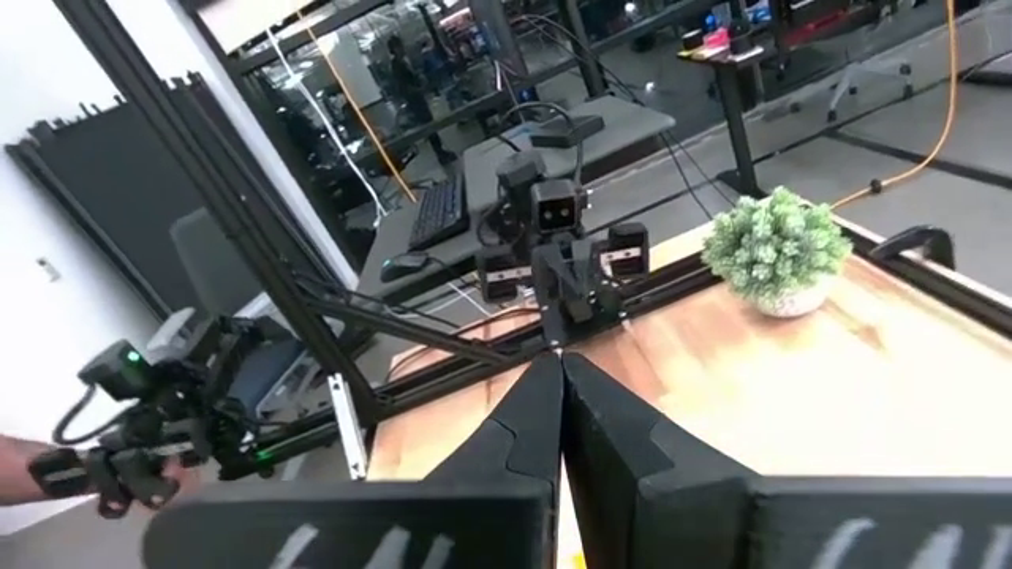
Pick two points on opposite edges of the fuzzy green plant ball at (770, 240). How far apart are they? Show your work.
True span ≈ 12.1 cm
Opposite edges: (749, 198), (795, 290)
Span in pixels = √((795 − 749)² + (290 − 198)²) = 103 px
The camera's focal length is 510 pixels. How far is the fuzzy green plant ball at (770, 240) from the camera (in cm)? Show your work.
Depth = focal length × true span / span in pixels = 510 × 12.1 / 103 = 59.9 cm
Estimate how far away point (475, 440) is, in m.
0.068
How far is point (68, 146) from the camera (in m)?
2.534
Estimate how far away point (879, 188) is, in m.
2.215
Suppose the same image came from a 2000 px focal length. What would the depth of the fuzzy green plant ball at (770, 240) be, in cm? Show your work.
Depth = focal length × true span / span in pixels = 2000 × 12.1 / 103 = 235.0 cm
